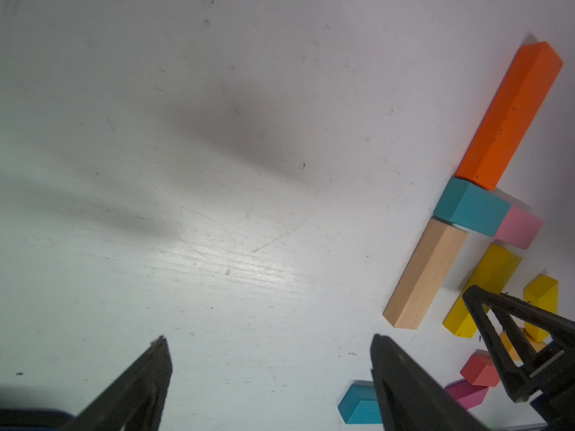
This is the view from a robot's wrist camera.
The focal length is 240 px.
If the hand keeps moving straight where it points, how far until the fingertips are level with the yellow block seen at (485, 284)?
[a] 11.4cm
[b] 18.1cm
[c] 7.2cm
[d] 4.6cm
Answer: a
If the hand keeps moving straight where it points, how far until the fingertips are level with the pink block seen at (518, 227)?
[a] 7.5cm
[b] 12.1cm
Answer: b
To grab the yellow block seen at (485, 284), do I steer left or right?
[a] right
[b] left
Answer: a
So is the pink block seen at (518, 227) left of the fingers, or right of them?
[a] right
[b] left
Answer: a
